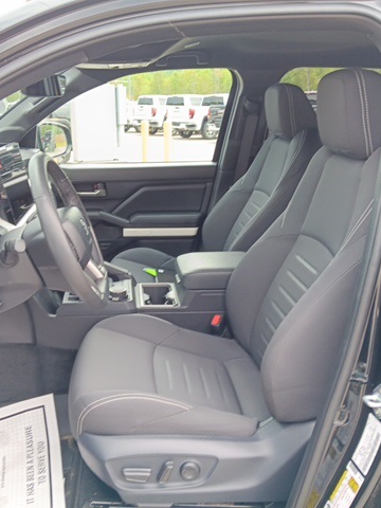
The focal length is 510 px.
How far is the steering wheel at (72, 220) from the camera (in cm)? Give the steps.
Endpoints: (39, 152), (94, 305)
Actual size ≈ 37.5 cm
Apparent size = √((94 - 39)² + (305 - 152)²) = 163 px
Depth = focal length · actual size / apparent size = 510 · 37.5 / 163 = 117.3 cm
